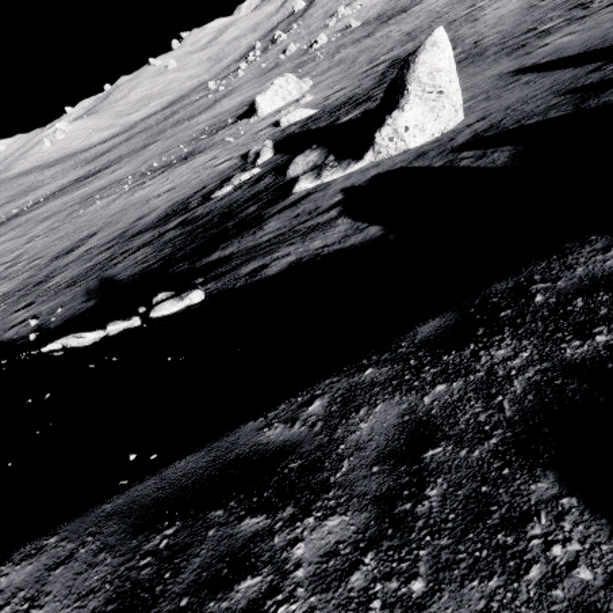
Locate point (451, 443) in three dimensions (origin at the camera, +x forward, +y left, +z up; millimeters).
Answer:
(2745, -965, -908)

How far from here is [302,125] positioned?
31.6 m

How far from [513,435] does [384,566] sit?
1.17 metres

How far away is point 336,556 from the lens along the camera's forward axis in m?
2.29

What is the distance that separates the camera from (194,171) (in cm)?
3464

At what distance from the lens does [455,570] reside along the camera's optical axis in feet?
6.55

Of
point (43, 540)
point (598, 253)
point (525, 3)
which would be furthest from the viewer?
point (525, 3)

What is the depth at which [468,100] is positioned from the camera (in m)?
16.6

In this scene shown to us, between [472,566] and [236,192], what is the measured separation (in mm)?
22087

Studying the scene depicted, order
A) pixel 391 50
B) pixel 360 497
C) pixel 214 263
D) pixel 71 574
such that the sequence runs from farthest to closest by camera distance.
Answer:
pixel 391 50
pixel 214 263
pixel 71 574
pixel 360 497

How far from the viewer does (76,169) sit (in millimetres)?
69268

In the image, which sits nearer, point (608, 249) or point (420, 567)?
point (420, 567)

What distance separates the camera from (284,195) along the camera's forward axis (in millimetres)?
17197

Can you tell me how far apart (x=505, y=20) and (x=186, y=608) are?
129 ft

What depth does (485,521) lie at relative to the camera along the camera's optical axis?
217 cm

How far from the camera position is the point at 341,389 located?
3.73 m

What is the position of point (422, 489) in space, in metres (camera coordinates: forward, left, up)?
(2.49, -0.71, -1.10)

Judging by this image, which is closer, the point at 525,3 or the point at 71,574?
the point at 71,574

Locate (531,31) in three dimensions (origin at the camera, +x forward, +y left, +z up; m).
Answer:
(24.45, -12.62, 15.21)

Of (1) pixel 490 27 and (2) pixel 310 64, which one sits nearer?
(1) pixel 490 27

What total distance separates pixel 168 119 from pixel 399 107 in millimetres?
71773

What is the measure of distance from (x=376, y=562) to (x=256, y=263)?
897 centimetres

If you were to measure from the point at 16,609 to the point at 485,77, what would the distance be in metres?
22.3
